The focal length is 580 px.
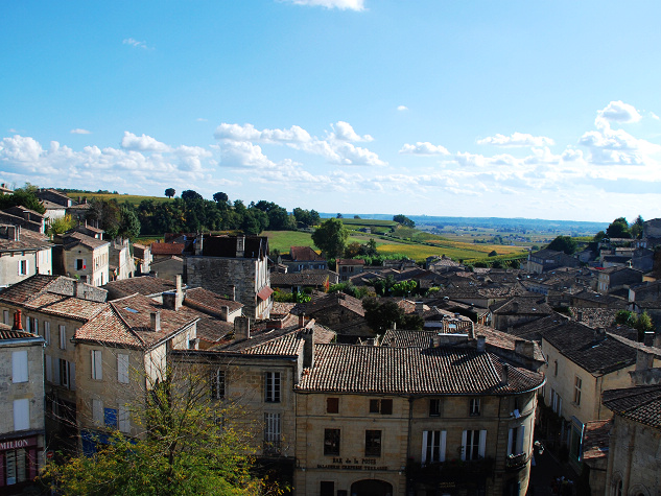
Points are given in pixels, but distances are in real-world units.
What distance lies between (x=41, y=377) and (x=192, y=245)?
3316 centimetres

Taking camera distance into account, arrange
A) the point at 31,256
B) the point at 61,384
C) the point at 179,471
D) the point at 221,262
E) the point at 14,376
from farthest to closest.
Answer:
the point at 221,262 > the point at 31,256 > the point at 61,384 > the point at 14,376 > the point at 179,471

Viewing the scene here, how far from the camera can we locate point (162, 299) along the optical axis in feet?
122

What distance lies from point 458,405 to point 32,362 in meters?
19.3

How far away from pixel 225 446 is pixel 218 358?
539 cm

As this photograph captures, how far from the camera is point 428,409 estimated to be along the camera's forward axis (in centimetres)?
2648

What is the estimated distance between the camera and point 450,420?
1042 inches

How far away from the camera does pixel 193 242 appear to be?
5931 cm

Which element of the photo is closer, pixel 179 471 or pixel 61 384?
pixel 179 471

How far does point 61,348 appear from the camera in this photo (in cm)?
3089

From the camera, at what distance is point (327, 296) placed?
68.0 metres

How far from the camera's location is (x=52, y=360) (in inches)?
1234

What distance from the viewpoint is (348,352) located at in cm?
2947

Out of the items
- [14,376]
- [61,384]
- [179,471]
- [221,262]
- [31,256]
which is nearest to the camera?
[179,471]

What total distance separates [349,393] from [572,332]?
921 inches

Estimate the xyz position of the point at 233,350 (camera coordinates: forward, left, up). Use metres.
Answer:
(27.69, 4.64, -4.90)

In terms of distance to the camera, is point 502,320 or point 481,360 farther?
point 502,320

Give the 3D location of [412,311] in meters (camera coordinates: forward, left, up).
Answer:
(58.41, -8.39, -6.48)

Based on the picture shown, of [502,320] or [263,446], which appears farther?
[502,320]

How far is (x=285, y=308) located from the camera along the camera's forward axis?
200ft

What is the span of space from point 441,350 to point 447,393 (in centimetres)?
423

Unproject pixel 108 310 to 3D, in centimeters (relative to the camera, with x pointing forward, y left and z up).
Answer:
(2980, 1140, -322)

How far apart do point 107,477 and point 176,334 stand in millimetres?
9989
